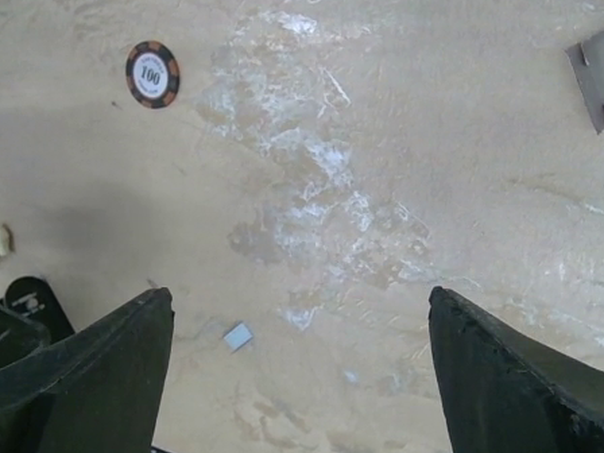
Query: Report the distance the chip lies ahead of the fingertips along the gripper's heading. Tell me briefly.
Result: 0.229 m ahead.
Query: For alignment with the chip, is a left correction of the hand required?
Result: yes
